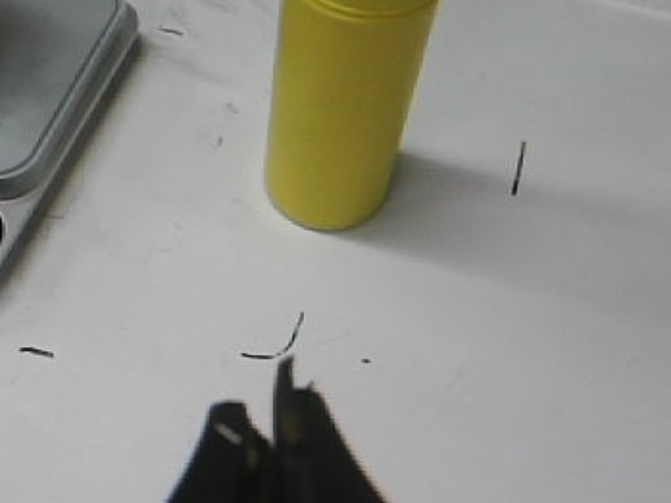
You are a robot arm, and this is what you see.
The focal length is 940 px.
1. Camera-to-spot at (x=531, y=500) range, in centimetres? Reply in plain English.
The distance from the camera to the spot at (x=531, y=500) is 40.6 cm.
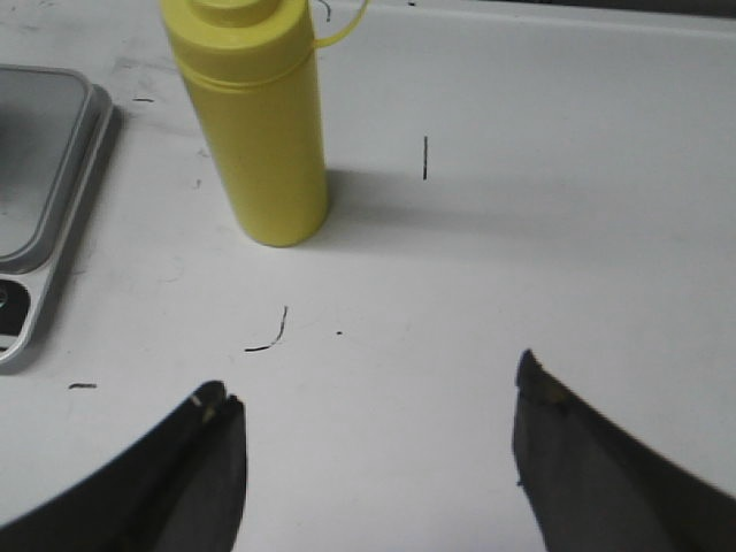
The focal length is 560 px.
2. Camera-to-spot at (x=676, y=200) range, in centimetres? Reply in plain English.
The distance from the camera to the spot at (x=676, y=200) is 39.1 cm.
